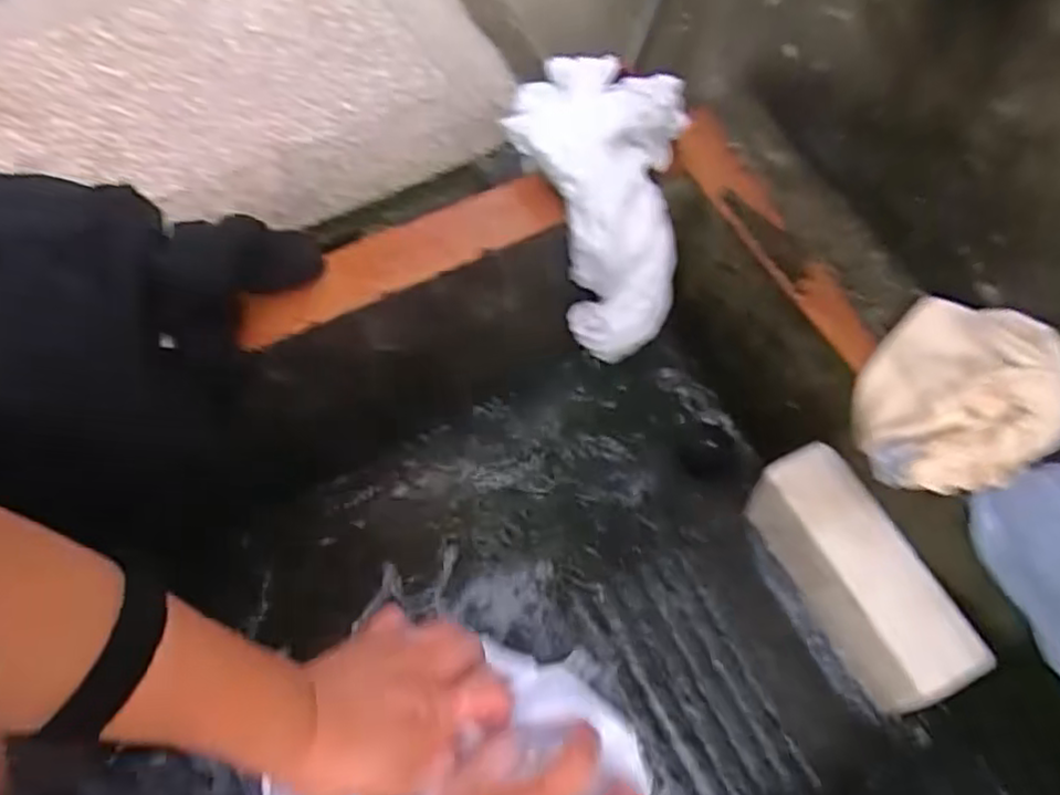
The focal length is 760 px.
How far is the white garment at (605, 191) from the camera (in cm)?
62.9
